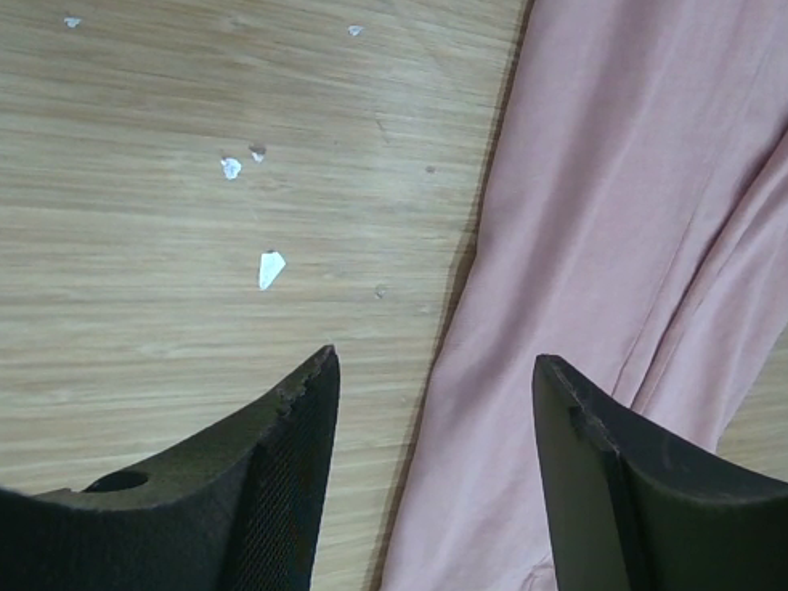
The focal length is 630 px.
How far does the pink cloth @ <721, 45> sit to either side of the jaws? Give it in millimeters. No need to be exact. 119 mm to the right
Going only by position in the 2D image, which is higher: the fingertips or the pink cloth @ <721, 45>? the pink cloth @ <721, 45>
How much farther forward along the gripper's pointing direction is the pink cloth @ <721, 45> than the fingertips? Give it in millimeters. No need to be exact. ~165 mm
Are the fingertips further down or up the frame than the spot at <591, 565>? up
